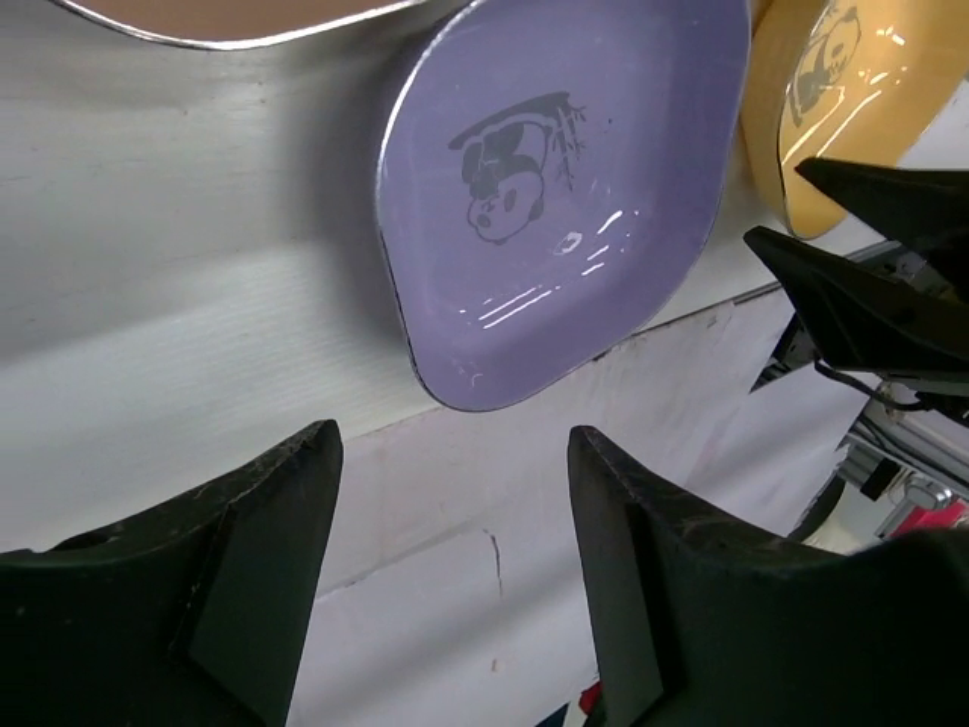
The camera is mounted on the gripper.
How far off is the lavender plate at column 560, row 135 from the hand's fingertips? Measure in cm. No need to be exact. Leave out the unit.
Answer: 13
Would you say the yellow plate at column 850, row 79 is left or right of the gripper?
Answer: right
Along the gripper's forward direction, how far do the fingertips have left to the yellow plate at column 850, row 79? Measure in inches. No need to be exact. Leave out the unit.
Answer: 9
